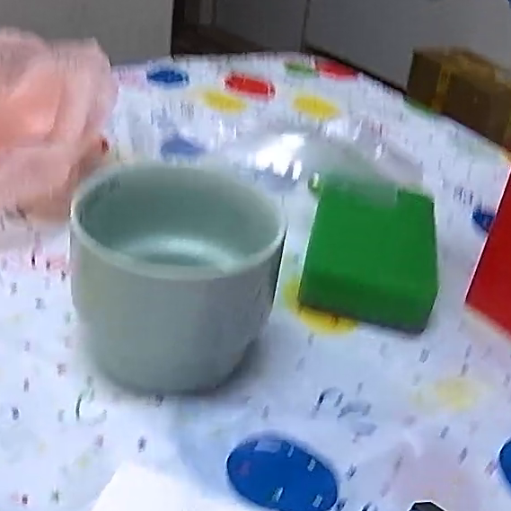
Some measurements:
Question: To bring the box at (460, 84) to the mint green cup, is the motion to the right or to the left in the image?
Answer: Left

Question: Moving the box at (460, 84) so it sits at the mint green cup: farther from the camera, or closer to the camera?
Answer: Closer

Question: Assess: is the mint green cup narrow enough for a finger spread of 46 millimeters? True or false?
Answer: False

